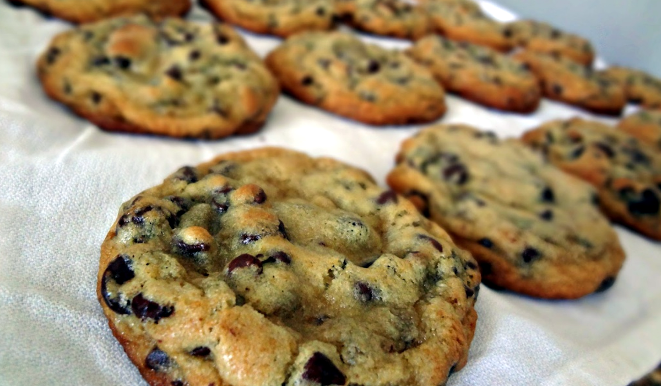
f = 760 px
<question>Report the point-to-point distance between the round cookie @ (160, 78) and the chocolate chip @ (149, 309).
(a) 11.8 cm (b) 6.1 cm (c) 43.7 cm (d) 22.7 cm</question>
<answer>(a)</answer>
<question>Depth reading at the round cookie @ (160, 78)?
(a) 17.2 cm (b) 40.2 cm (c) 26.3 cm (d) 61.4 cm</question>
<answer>(c)</answer>
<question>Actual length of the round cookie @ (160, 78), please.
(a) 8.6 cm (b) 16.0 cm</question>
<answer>(a)</answer>
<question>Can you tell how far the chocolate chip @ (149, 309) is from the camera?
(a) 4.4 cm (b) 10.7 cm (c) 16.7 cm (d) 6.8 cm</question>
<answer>(c)</answer>
